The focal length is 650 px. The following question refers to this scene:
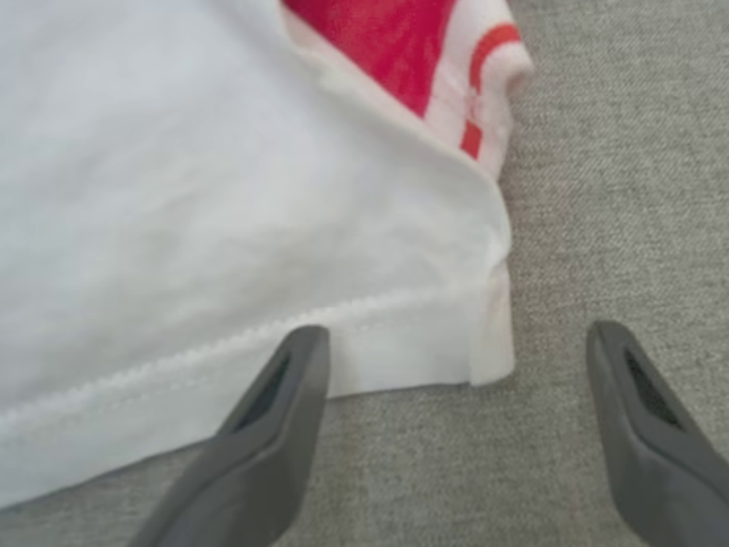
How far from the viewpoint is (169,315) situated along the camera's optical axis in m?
0.117

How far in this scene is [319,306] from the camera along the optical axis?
0.392 ft

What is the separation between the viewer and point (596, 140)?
136 millimetres

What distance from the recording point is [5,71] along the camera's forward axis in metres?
0.109

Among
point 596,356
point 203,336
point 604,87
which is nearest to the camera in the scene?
point 596,356

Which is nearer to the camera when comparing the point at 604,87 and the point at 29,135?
the point at 29,135

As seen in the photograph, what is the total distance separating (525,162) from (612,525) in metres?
0.075

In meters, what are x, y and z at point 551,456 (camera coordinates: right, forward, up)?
(0.033, 0.110, -0.033)

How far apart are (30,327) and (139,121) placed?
1.48 inches

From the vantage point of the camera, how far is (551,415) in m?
0.113

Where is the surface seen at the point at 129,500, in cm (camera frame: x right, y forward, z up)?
(-4.2, 12.4, -4.2)

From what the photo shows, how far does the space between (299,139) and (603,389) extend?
0.205ft

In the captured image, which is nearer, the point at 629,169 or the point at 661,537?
the point at 661,537

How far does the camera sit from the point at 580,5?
0.509 ft

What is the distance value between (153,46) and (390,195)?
42 mm

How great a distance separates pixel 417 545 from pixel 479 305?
1.71 inches

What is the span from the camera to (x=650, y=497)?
0.249 feet

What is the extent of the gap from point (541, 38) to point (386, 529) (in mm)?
114

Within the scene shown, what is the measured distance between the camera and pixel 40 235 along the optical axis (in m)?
0.112

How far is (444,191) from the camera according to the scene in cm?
10.9

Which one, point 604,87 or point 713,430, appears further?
point 604,87

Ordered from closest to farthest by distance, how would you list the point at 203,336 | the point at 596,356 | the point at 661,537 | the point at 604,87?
the point at 661,537 → the point at 596,356 → the point at 203,336 → the point at 604,87

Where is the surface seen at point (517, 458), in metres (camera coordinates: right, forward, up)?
(0.027, 0.111, -0.033)
